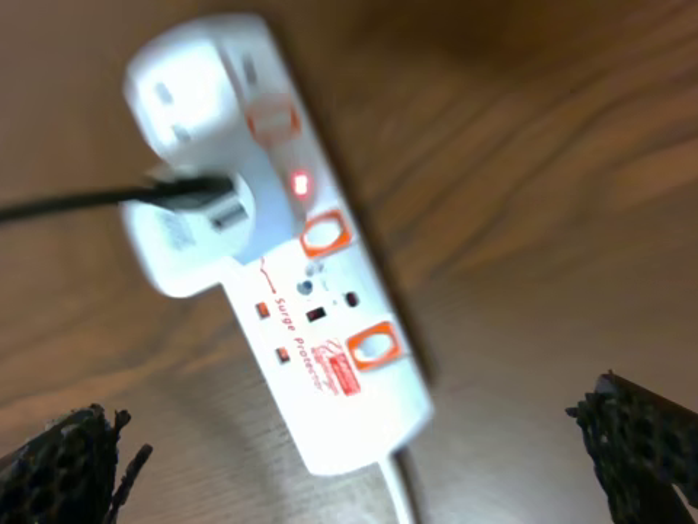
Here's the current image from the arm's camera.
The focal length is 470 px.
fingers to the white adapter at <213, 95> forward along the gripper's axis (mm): 146
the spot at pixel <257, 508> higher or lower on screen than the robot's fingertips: lower
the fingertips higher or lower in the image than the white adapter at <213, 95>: lower
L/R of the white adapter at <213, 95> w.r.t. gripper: left
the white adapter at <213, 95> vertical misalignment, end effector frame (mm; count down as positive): -51
